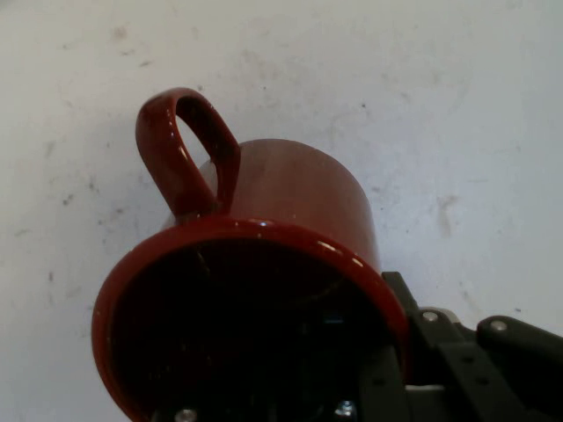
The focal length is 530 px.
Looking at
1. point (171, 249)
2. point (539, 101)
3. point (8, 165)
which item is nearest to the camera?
point (171, 249)

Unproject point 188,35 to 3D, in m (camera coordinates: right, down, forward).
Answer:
(-0.052, -0.098, 0.300)

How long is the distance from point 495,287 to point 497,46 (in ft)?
0.400

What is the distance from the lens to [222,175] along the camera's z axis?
0.516ft

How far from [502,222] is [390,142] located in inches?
2.59

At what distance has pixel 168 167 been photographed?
0.431ft

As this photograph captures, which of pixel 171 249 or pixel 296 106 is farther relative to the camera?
pixel 296 106

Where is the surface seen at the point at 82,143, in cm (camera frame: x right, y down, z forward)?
(-11.0, -3.7, 29.5)

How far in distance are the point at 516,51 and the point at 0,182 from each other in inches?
11.12

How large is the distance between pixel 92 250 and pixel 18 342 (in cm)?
5.9

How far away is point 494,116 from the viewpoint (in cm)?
26.4

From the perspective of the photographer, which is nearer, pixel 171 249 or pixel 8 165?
pixel 171 249

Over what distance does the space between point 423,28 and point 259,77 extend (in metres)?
0.090

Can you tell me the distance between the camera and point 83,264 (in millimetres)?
280

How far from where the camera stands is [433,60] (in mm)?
276

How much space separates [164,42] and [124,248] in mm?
118

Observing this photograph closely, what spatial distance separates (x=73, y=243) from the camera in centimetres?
28.3

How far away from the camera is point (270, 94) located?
285mm

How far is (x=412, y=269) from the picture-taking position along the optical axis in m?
0.255

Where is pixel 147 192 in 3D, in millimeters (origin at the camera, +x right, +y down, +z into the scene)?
(-71, -9, 283)

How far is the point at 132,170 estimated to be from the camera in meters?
0.287

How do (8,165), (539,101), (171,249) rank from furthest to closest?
1. (8,165)
2. (539,101)
3. (171,249)

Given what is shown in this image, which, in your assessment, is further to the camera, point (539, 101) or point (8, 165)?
point (8, 165)
